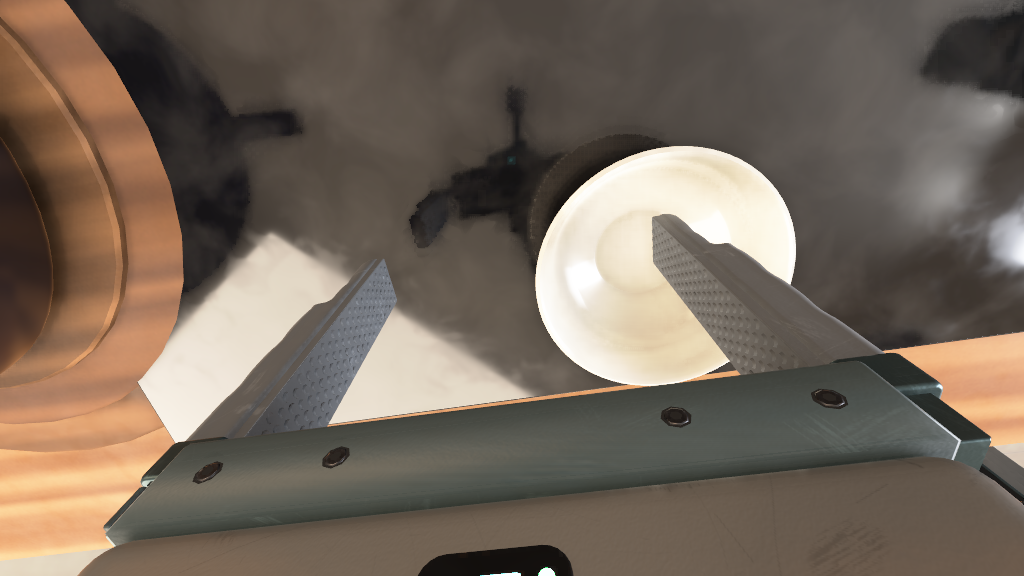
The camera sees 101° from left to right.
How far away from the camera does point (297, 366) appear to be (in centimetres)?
12.7

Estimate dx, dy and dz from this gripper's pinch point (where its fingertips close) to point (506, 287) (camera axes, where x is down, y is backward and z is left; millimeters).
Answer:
(13, -55, 7)

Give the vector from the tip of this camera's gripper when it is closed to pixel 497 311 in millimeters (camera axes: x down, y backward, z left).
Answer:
(28, -62, 12)

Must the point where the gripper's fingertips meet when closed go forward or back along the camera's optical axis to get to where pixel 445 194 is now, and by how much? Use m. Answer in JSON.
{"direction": "forward", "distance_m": 0.033}

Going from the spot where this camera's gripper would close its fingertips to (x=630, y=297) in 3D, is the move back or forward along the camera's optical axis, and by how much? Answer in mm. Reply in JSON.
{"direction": "forward", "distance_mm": 47}

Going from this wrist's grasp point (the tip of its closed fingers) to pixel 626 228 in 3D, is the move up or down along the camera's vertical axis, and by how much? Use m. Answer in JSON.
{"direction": "up", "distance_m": 0.020}

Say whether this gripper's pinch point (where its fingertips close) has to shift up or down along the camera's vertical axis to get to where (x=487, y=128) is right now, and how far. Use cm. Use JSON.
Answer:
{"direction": "up", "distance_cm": 7.2}

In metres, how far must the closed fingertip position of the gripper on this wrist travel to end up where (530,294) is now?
0.060

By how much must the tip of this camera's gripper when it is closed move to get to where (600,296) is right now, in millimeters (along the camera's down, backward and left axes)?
(19, -44, -49)

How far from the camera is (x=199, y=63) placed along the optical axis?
0.216 meters

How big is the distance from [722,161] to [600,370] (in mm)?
116

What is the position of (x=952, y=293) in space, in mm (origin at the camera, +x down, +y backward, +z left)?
(3, -262, -272)

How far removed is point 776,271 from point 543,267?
0.115 metres

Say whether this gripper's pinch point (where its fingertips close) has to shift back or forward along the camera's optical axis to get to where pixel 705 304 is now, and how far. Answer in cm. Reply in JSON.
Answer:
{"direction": "back", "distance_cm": 6.2}

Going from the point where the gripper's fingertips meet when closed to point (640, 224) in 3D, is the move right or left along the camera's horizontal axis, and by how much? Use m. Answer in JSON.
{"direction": "right", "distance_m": 0.069}

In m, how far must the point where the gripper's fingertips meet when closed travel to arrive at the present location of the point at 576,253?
0.047

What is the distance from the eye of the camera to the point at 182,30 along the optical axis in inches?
8.26

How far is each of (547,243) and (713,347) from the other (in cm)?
11.2

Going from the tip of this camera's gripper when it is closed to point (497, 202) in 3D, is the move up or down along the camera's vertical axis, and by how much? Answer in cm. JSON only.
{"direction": "up", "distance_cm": 3.5}

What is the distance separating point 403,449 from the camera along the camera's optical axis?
0.240 ft
